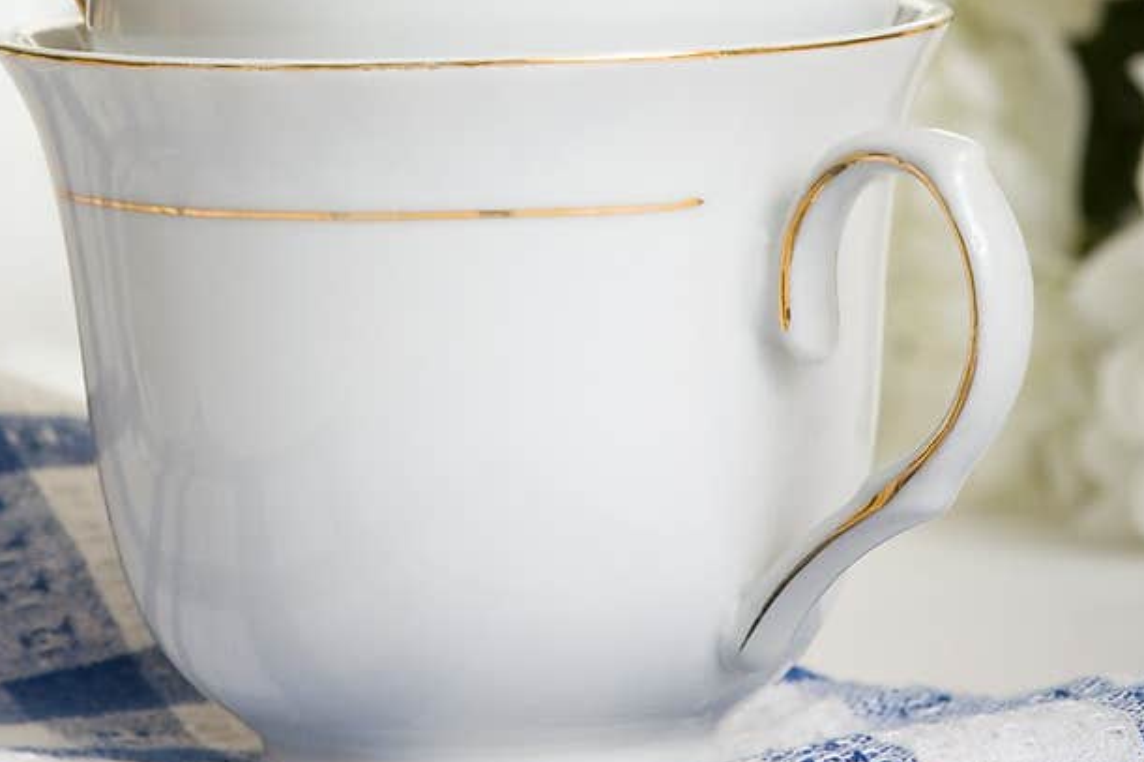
Going straight from the lower teacup seen at (508, 381) to the teacup handle seen at (974, 388) covers 4.3 centimetres.
Edge to edge, the teacup handle seen at (974, 388) spans 2.2 centimetres.
Tip to tip, the teacup handle seen at (974, 388) measures about 5.2 centimetres.
